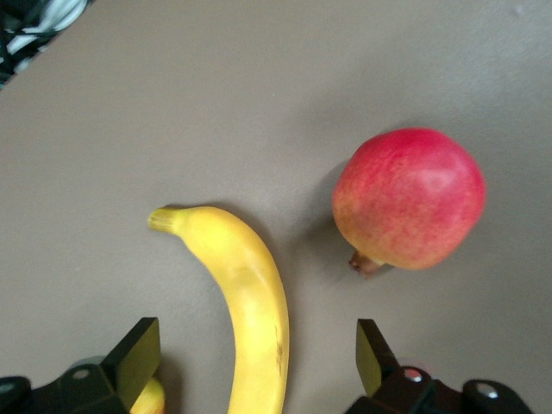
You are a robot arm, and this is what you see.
### Compute the depth of the banana @ (246,302) in camera coordinates. Use centimetres.
around 20.4 centimetres

### what depth is the spot at (152,289) at
Use centimetres.
around 25.2 centimetres

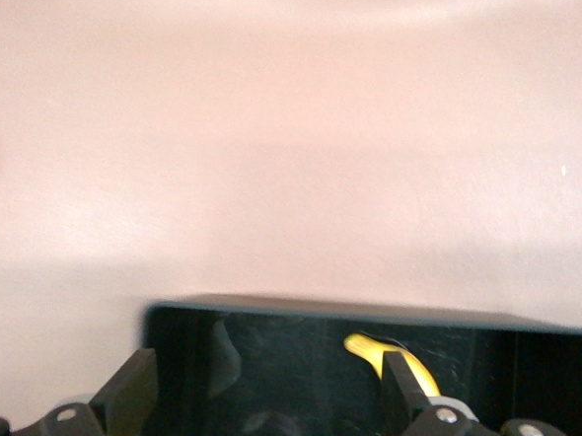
### Compute the depth of the box @ (321,308) in camera coordinates. Use centimetres.
around 34.8 centimetres

### what depth is the spot at (318,371) at
Use centimetres.
around 34.3 centimetres

